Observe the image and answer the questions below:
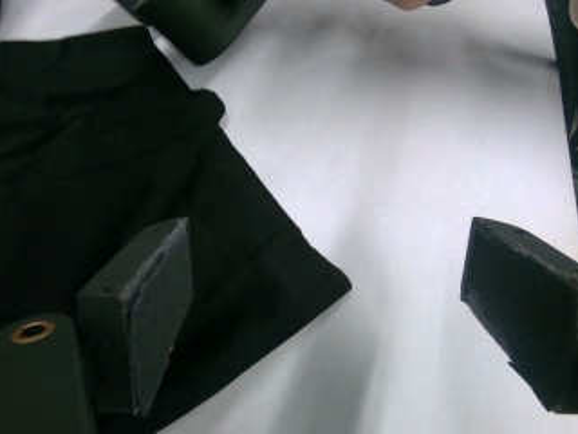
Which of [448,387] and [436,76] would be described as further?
[436,76]

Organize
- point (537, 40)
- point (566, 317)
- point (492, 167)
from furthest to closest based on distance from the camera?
point (537, 40)
point (492, 167)
point (566, 317)

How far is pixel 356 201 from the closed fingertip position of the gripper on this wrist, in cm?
4.9

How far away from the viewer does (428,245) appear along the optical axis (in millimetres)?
154

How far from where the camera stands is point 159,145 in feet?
0.496

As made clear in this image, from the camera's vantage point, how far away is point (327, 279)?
13.6 centimetres

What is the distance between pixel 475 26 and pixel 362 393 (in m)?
0.254

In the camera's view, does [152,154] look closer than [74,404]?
No

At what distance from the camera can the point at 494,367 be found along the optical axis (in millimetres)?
133

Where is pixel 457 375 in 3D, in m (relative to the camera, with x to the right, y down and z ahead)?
(0.056, 0.053, 0.129)

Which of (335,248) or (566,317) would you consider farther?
(335,248)

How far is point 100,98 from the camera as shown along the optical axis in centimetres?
15.9

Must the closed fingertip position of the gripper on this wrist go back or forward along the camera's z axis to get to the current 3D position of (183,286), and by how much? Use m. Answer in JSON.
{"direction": "back", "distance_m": 0.030}

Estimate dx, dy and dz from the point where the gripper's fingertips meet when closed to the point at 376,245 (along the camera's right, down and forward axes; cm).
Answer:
(2.2, 0.3, 3.5)

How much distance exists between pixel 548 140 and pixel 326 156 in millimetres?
136

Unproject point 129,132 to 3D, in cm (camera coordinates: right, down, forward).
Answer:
(-6.2, -3.2, 15.1)

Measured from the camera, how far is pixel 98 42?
17.4cm

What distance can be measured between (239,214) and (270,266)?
0.023 meters

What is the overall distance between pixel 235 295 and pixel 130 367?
2.58 inches

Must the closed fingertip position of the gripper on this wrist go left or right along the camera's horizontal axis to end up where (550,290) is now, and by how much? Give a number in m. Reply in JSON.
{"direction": "right", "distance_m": 0.037}

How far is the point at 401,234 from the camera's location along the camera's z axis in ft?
0.506

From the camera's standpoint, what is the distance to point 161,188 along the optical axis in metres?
0.142

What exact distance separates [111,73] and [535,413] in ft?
0.674

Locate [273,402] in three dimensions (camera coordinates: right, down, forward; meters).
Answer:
(-0.004, 0.053, 0.111)

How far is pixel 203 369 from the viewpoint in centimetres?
11.3

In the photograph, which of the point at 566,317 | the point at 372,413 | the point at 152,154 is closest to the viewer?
the point at 566,317
